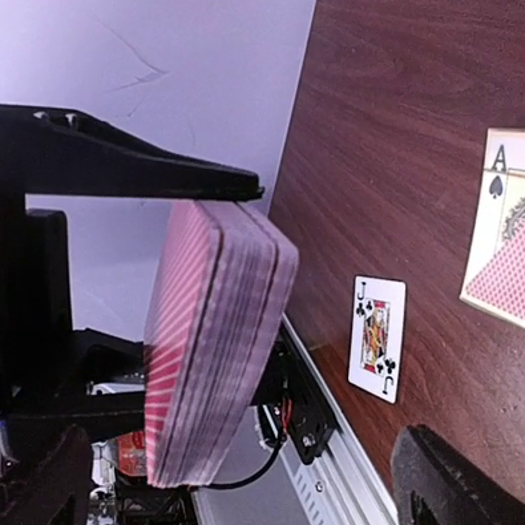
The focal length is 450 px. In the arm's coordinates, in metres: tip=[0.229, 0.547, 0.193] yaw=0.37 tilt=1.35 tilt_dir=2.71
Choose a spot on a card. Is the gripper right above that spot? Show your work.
Card: pixel (378, 298)
Spot straight below the gripper: (242, 457)
Gap right in the picture ≈ -0.177 m, after correcting for the viewing angle (in raw pixels, the point is right of the landing spot)
Gap up in the picture ≈ 0.074 m
Picture right, in the arm's axes = (cos(yaw), sin(yaw)) = (cos(0.37), sin(0.37)) = (0.932, 0.362)
Picture up, in the arm's axes = (-sin(yaw), cos(yaw)) = (-0.362, 0.932)
Move = gap right × picture right + gap up × picture up = -0.177 × (0.932, 0.362) + 0.074 × (-0.362, 0.932) = (-0.192, 0.005) m
Target = tip + move = (0.229, 0.547) + (-0.192, 0.005) = (0.037, 0.552) m
Distance to move = √((-0.192)² + 0.005²) = 0.192 m
Lined up (within 0.02 m)? 0.192 ≥ 0.02, so no
